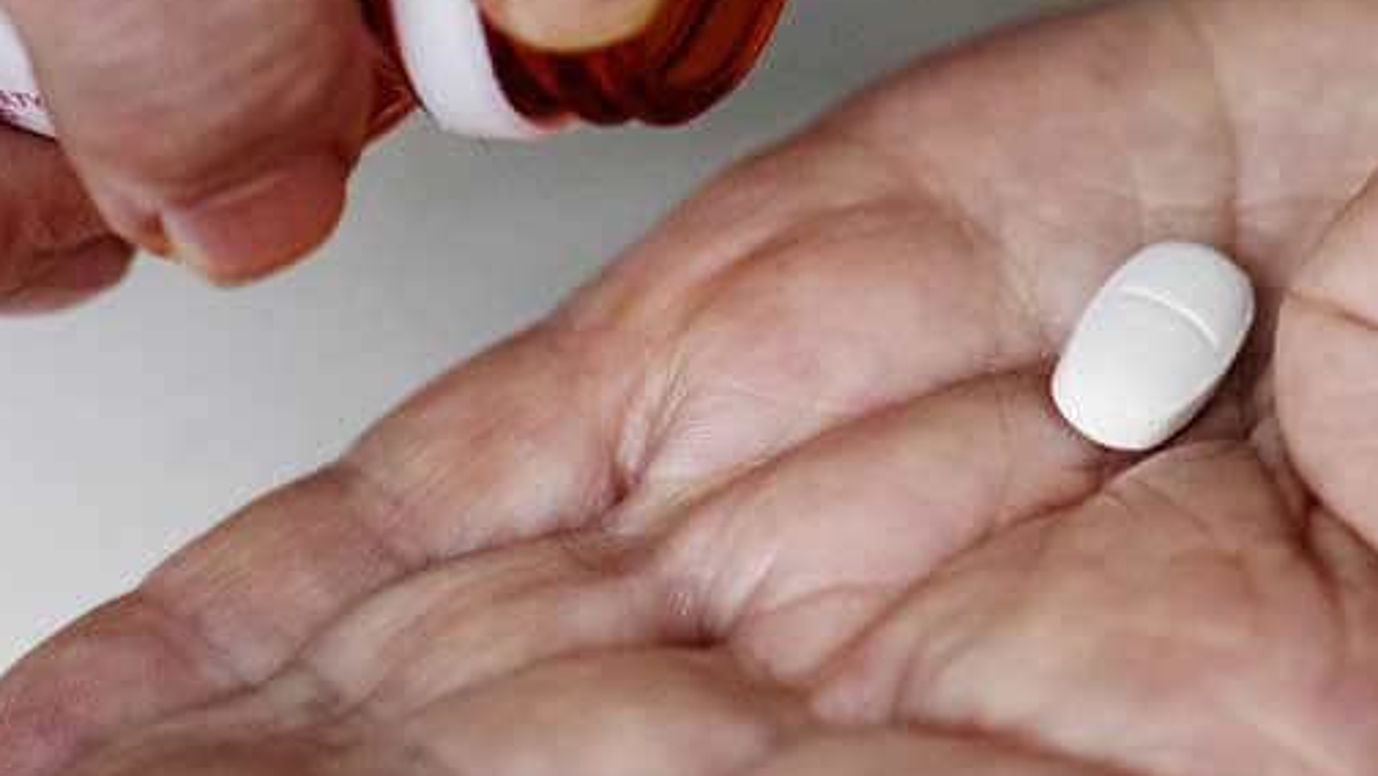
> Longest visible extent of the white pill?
13 mm
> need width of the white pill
9 mm
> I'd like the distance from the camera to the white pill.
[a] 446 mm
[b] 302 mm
[b]
